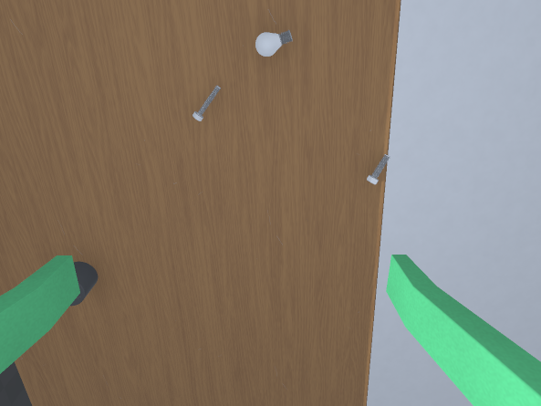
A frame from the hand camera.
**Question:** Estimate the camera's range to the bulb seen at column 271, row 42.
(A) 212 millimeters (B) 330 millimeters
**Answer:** (B)

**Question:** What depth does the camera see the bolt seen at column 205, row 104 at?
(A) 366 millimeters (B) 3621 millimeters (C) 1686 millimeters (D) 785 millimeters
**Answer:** (A)

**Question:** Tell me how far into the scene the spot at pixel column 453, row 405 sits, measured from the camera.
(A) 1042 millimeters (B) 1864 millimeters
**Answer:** (B)

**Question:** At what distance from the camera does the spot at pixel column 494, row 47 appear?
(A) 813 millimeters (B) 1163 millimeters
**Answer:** (B)

